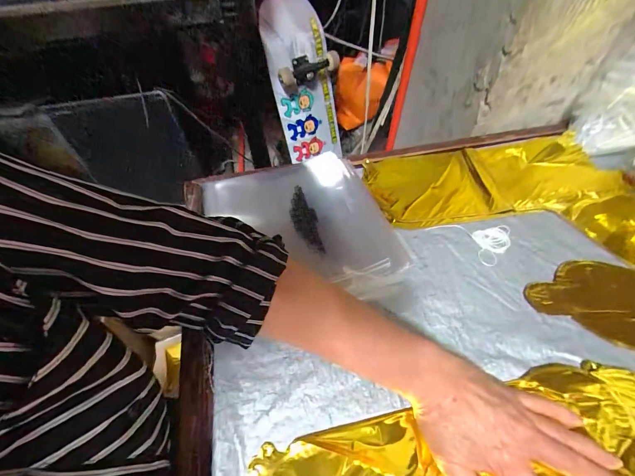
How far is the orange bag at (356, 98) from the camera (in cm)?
123.7
